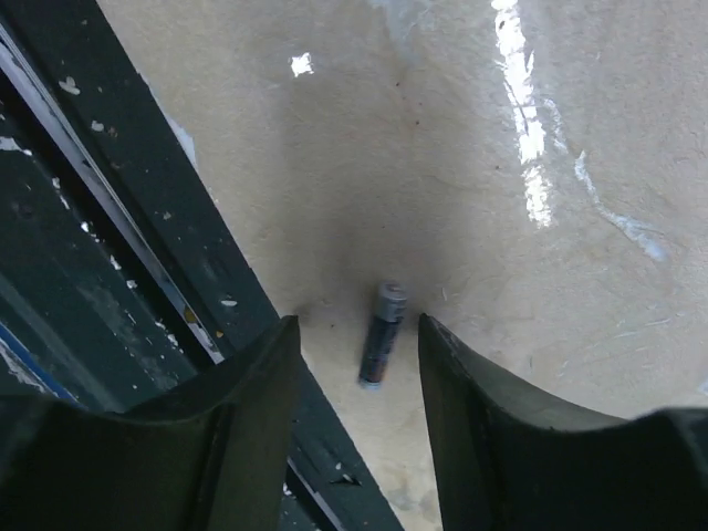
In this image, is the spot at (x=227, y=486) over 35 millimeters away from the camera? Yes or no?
yes
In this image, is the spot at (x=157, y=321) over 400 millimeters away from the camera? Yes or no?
no
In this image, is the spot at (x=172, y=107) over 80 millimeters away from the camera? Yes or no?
yes
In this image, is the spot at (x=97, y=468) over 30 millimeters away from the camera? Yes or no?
yes
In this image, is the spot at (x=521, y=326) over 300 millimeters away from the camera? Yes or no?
no
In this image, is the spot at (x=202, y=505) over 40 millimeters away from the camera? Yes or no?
yes
